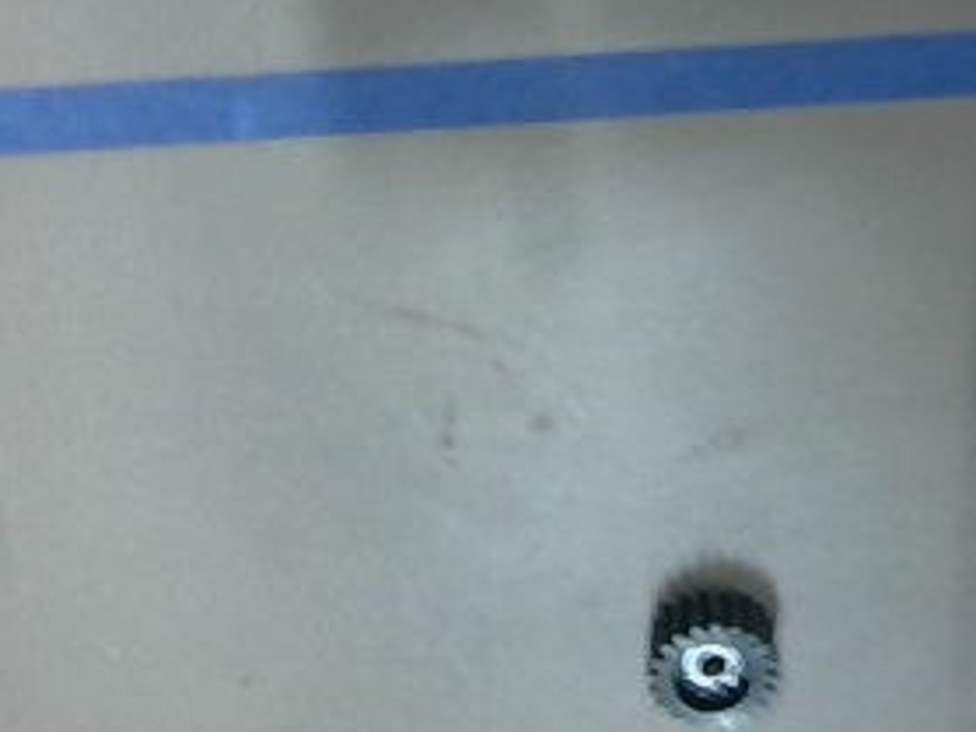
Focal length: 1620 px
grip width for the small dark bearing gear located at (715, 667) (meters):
0.022
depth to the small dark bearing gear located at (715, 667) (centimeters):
27.6
